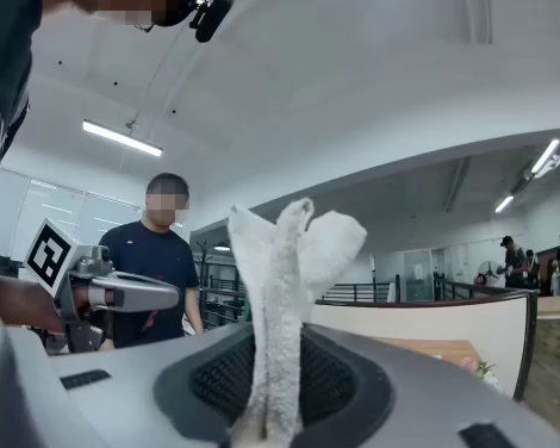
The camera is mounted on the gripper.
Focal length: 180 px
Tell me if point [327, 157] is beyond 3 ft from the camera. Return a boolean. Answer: true
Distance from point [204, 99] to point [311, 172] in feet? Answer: 7.0 ft
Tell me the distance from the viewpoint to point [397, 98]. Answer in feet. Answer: 4.7 ft
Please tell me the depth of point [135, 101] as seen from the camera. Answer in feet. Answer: 7.1 ft
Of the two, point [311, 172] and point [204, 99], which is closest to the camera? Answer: point [311, 172]
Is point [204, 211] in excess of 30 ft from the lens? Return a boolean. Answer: false
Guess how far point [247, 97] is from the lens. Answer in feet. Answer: 8.0 ft
